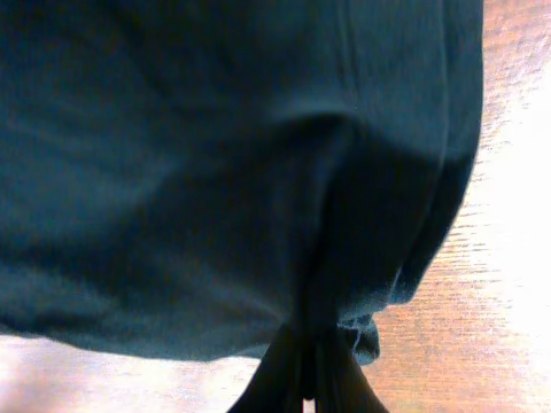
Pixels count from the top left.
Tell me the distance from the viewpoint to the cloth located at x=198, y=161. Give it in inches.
Maybe 5.2in.
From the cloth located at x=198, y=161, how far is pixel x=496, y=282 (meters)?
I'd say 0.112m.
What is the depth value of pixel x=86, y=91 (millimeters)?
Pixel x=86, y=91 sits about 123mm away.
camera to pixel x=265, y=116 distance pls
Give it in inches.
Close to 4.5in.
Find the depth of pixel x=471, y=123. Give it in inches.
Maybe 3.9in.
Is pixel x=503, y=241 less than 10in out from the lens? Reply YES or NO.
YES
